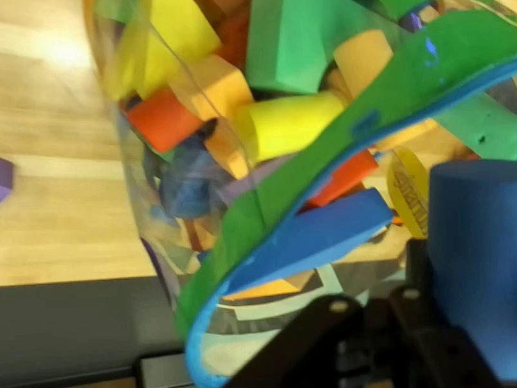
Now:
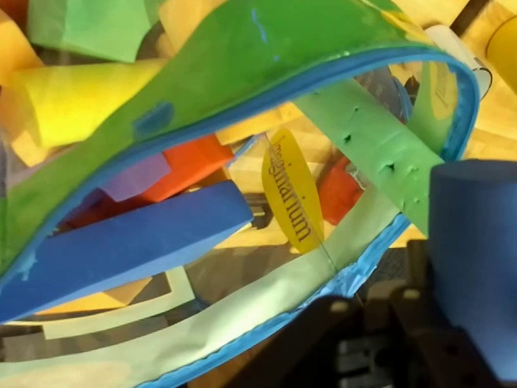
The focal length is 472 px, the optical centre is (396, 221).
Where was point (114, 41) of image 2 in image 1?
[305, 78]
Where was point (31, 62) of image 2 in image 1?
[249, 99]
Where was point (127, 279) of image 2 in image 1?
[302, 268]
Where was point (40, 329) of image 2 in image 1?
[233, 311]
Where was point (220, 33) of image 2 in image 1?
[411, 57]
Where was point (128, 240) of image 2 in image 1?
[304, 236]
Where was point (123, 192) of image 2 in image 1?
hidden
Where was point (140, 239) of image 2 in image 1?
[312, 234]
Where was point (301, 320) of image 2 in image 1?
on the gripper
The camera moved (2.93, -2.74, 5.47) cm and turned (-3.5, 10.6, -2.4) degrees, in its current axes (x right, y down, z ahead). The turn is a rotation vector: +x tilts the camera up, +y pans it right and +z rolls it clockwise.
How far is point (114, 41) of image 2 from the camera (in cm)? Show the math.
Same point in image 1: (305, 78)
Lens distortion: small
With the camera's turn undone = (305, 78) rotated by (3.5, -10.6, 2.4) degrees = (214, 31)
Parallax in x = 214 − 114 = 100 px
Pixels from centre = 214 − 396 = -182 px
Depth = (focal length × move right − pixels from centre × move ahead) / parallax = (472 × 2.93 − (-182) × 5.47) / 100 = (1382.96 − (-995.54)) / 100 = 2378.5 / 100 = 23.8 cm
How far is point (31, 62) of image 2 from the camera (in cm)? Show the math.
Same point in image 1: (249, 99)
Lens distortion: small
With the camera's turn undone = (249, 99) rotated by (3.5, -10.6, 2.4) degrees = (149, 48)
Parallax in x = 149 − 31 = 118 px
Pixels from centre = 149 − 396 = -247 px
Depth = (focal length × move right − pixels from centre × move ahead) / parallax = (472 × 2.93 − (-247) × 5.47) / 118 = (1382.96 − (-1351.09)) / 118 = 2734.05 / 118 = 23.2 cm
